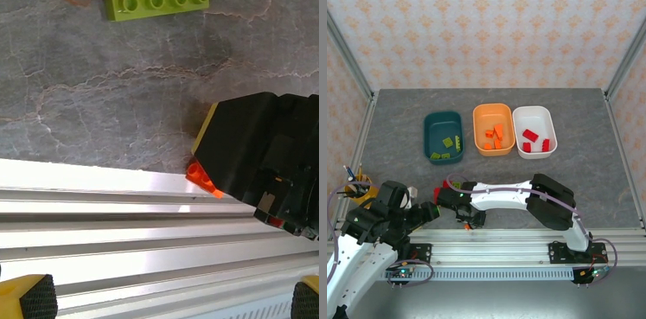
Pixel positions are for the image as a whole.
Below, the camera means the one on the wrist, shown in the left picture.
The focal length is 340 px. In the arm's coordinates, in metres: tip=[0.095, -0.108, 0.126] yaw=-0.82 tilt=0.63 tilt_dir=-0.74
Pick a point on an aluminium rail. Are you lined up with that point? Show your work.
Aluminium rail: pixel (71, 216)
Where the gripper would land if lowered vertically: (43, 159)
Error right in the image ≈ 0.011 m
Error up in the image ≈ -0.042 m
Image right, in the arm's axes = (cos(yaw), sin(yaw)) = (cos(-0.82), sin(-0.82)) = (0.682, -0.731)
Image up, in the arm's axes = (-sin(yaw), cos(yaw)) = (0.731, 0.682)
Move = error right × image right + error up × image up = 0.011 × (0.682, -0.731) + (-0.042) × (0.731, 0.682) = (-0.023, -0.037) m
Goal = tip + move = (0.095, -0.108) + (-0.023, -0.037) = (0.072, -0.145) m
Distance to move = √((-0.023)² + (-0.037)²) = 0.044 m
Lined up (within 0.02 m)? 0.044 ≥ 0.02, so no
